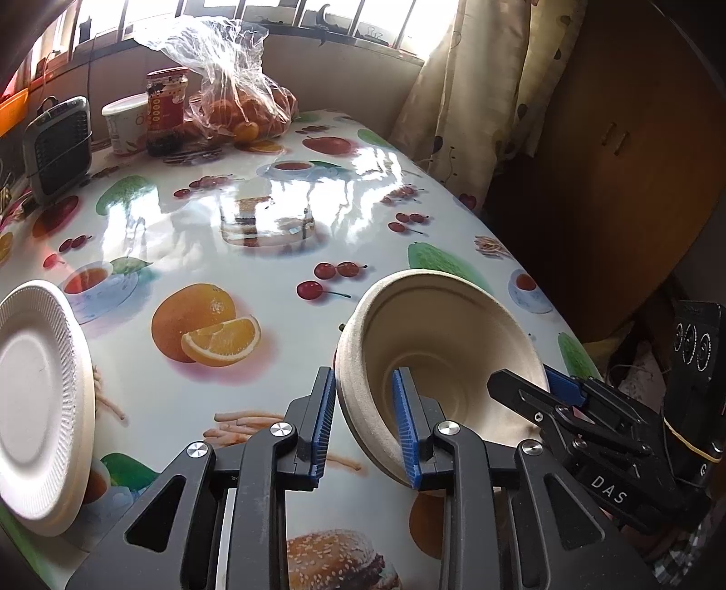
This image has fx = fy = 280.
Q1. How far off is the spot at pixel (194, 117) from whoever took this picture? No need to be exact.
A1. About 31 cm.

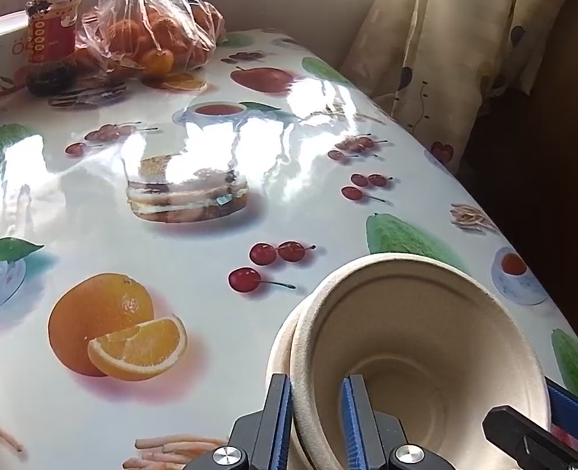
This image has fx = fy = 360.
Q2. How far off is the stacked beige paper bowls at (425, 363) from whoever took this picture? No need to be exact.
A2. About 17 cm.

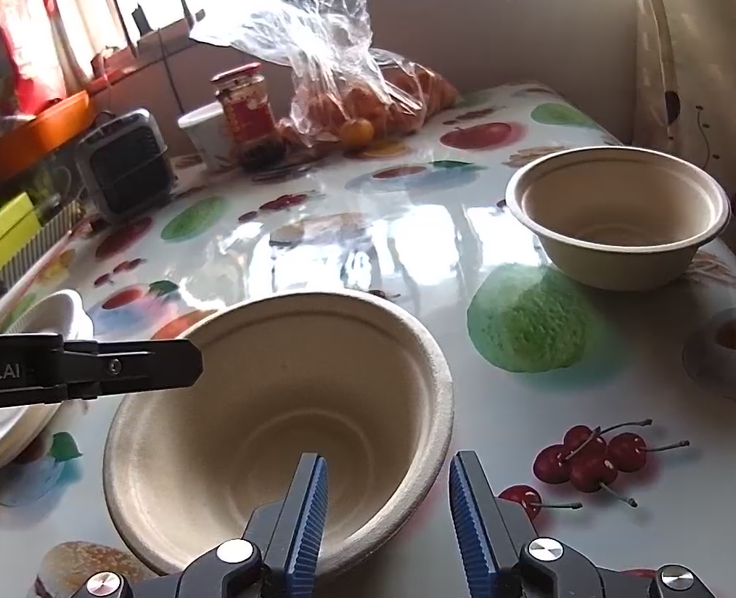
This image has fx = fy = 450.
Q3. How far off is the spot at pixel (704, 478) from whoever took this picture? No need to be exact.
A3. About 13 cm.

